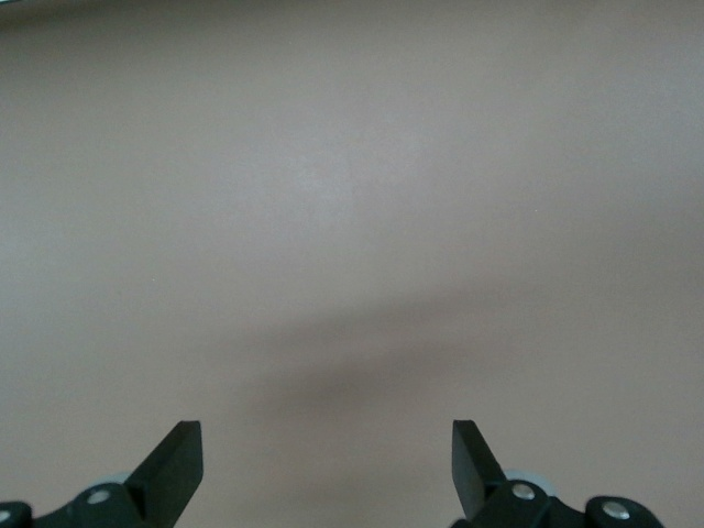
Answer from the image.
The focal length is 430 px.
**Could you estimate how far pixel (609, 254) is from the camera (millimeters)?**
Approximately 526 mm.

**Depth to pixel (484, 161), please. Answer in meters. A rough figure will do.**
Somewhere near 0.51 m.

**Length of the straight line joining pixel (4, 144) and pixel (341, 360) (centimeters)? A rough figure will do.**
Roughly 47 cm.

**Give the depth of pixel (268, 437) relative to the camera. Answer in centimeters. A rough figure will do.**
Roughly 55 cm from the viewpoint.

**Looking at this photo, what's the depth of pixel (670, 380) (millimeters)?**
The camera is 544 mm from pixel (670, 380).

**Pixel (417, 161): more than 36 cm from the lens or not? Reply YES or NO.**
YES

